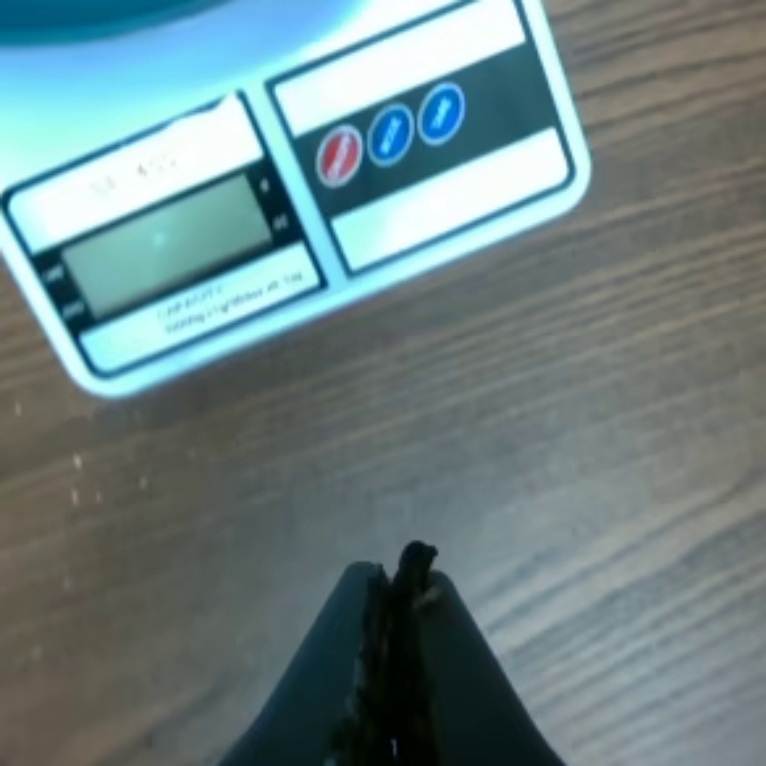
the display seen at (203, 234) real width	1.9 centimeters
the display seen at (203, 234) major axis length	5.1 centimeters
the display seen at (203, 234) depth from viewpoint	22.1 centimeters
